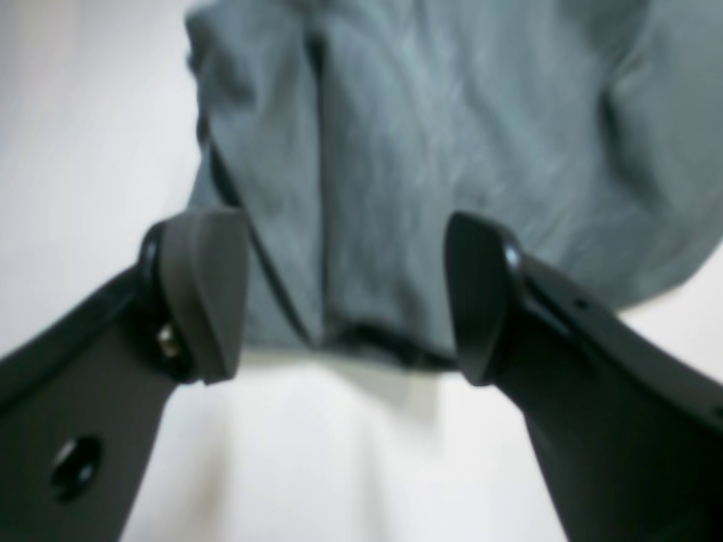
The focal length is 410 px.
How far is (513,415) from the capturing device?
0.215m

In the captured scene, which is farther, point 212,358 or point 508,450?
point 508,450

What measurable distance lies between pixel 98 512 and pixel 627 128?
0.282 m

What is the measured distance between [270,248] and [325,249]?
0.027m

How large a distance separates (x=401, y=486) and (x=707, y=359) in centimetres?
18.5

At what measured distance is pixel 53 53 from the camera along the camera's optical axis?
7.53 inches

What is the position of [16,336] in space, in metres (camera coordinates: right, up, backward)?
(-0.159, -0.030, -0.182)

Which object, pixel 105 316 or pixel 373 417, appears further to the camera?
pixel 373 417

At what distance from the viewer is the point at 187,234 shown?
0.081 m

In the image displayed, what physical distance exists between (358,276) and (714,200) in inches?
8.42

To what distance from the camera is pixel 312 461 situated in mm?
197

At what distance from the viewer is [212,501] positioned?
7.42 inches

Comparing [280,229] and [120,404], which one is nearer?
[120,404]

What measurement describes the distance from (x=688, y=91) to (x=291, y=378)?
275mm

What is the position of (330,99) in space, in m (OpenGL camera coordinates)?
(-0.015, 0.080, -0.193)

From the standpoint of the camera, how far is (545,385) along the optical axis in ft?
0.252

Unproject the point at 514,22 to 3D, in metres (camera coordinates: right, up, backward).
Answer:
(0.083, 0.136, -0.229)

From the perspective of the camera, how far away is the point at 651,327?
23.2 cm

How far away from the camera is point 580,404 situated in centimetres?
6.9

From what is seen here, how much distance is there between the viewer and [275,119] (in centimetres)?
18.8

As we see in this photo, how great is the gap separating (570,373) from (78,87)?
23.6 centimetres
